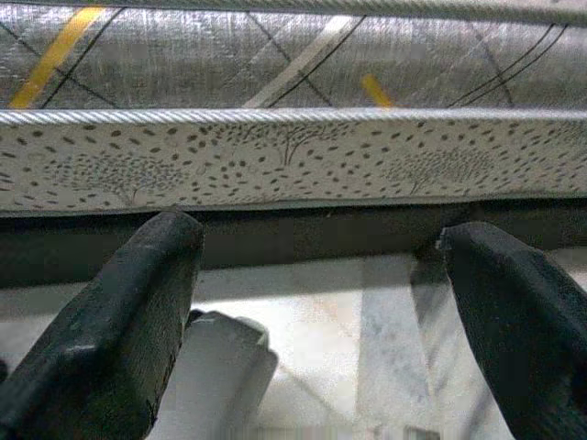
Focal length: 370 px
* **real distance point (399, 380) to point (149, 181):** 17.9 inches
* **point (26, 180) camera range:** 11.9 inches
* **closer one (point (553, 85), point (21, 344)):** point (553, 85)
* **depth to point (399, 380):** 21.8 inches
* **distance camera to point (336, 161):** 13.1 inches
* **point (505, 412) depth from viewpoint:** 2.9 inches
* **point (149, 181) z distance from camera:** 12.8 inches
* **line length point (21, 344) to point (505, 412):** 24.4 inches
